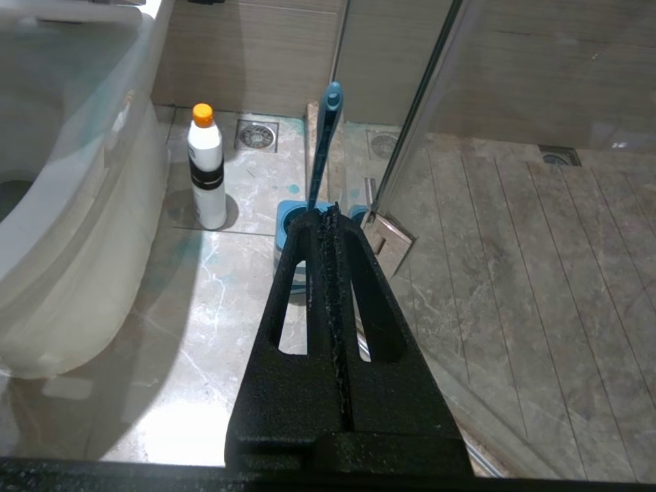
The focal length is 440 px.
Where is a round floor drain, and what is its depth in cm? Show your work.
Location: (255, 135)
Opposite edges: (240, 137), (274, 137)
Apparent size = 274 - 240 = 34 px
Actual size ~ 8.3 cm
Depth = focal length * actual size / apparent size = 440 * 8.3 / 34 = 107.4 cm
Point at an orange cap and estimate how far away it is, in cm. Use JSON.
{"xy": [201, 111], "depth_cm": 70.1}
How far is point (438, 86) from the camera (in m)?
0.37
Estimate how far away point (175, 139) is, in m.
1.03
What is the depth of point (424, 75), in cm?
38.5
